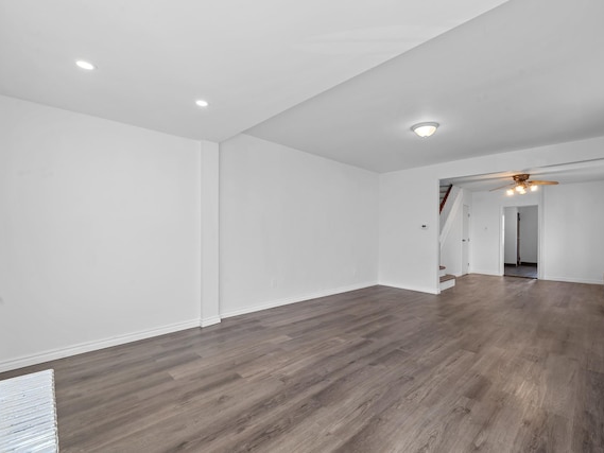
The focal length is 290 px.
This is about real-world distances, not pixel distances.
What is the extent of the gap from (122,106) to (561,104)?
4471 millimetres

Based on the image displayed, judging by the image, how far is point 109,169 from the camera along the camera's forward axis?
127 inches

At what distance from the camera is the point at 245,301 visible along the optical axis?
14.3 ft

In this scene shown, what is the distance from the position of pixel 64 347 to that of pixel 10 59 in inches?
99.6

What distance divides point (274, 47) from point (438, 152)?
383 centimetres

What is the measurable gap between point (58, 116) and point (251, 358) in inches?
119

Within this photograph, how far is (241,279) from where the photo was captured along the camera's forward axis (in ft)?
14.1

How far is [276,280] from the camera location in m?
4.73

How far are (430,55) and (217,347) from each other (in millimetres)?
3337

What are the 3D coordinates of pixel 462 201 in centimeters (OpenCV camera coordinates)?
(444, -70, 792)

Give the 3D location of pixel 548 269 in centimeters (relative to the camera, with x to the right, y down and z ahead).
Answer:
(638, 113, 734)

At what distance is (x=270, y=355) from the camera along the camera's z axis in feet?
9.52

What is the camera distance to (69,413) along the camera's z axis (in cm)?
206

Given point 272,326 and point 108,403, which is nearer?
point 108,403

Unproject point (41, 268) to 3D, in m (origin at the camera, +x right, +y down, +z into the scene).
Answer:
(-2.47, 0.40, 2.86)

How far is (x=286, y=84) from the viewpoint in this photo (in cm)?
239

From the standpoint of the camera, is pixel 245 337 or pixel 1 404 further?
pixel 245 337

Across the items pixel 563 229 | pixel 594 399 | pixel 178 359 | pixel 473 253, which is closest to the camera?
pixel 594 399

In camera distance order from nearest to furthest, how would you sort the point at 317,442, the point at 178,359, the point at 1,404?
1. the point at 1,404
2. the point at 317,442
3. the point at 178,359

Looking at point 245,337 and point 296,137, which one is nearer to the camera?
point 245,337

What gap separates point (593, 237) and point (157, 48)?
31.0ft

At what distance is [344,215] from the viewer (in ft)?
19.3

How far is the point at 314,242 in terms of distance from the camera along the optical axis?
5.32 m
